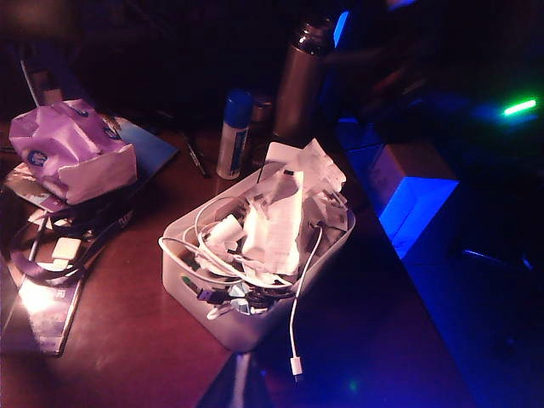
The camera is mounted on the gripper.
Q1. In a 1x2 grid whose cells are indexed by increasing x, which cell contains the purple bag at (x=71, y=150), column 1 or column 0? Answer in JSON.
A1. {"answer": "column 0"}

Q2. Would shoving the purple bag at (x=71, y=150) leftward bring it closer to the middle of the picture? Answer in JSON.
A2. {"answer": "no"}

